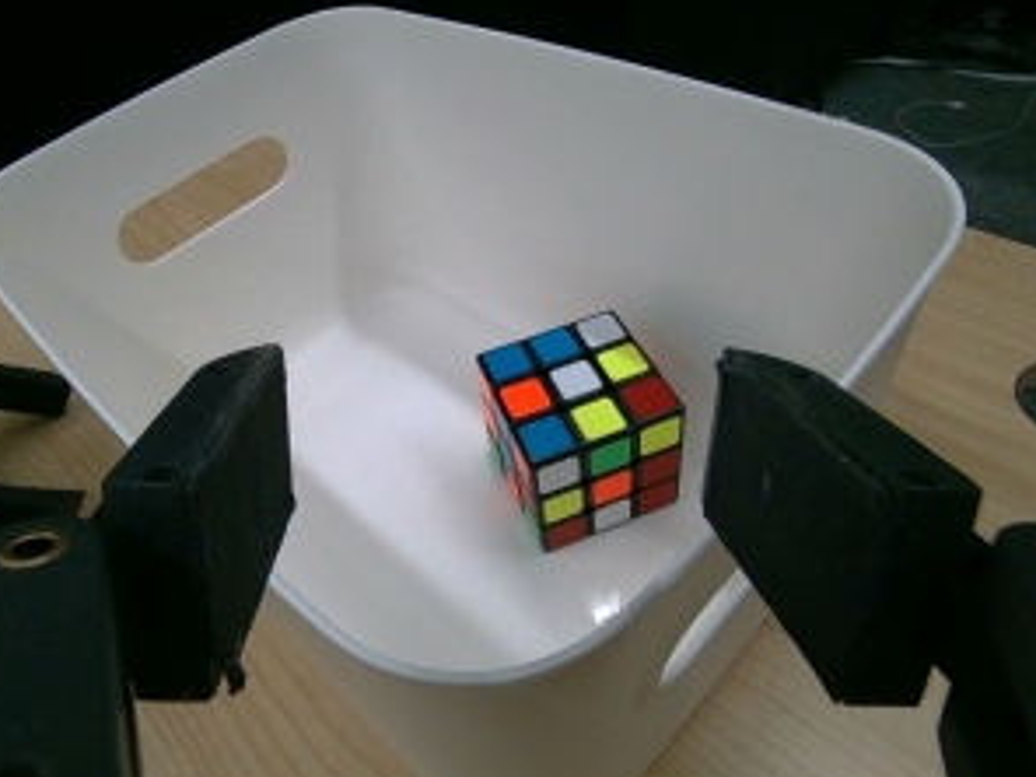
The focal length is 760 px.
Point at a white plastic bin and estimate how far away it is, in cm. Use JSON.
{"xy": [526, 183], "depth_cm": 30.1}
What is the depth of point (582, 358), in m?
0.27
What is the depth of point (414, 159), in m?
0.34
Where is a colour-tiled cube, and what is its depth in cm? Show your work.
Location: (582, 407)
Endpoints: (550, 330), (623, 519)
Size in pixels = √((623 - 550)² + (519 - 330)²) = 203 px
Actual size ≈ 7.5 cm
Distance = focal length × actual size / size in pixels = 760 × 7.5 / 203 = 28.1 cm
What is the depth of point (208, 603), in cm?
7.3
